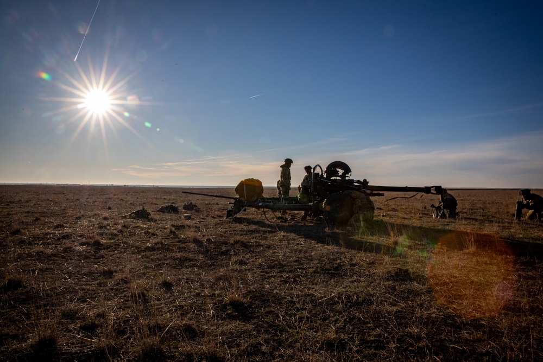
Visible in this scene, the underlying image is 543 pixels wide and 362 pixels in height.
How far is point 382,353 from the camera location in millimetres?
3162

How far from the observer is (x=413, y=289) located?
4762mm

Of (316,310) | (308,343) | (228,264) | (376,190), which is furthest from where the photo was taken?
(376,190)

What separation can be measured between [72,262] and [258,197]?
9.55 m

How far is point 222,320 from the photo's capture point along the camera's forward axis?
3984 millimetres

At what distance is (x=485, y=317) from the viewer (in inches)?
147

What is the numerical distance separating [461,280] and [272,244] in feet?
16.7

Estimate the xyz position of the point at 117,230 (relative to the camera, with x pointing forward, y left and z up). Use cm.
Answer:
(1155, 638, -205)

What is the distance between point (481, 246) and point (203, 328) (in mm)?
8108

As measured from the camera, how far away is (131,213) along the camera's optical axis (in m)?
16.3

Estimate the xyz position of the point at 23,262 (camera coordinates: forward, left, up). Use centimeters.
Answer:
(691, 615, -203)

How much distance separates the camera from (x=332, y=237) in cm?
961

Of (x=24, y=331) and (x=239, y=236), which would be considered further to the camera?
(x=239, y=236)

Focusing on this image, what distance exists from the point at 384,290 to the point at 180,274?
412 centimetres

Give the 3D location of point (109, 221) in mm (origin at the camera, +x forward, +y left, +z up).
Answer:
(14258, 8264, -2056)

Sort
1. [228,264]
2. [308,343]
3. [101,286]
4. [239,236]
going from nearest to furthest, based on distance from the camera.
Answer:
[308,343]
[101,286]
[228,264]
[239,236]

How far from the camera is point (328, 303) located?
441cm

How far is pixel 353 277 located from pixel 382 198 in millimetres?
36895

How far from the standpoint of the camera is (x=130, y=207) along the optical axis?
2241 centimetres

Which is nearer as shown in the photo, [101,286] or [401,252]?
[101,286]

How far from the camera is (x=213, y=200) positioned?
1364 inches

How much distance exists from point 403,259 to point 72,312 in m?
6.54

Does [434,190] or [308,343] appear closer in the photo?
[308,343]
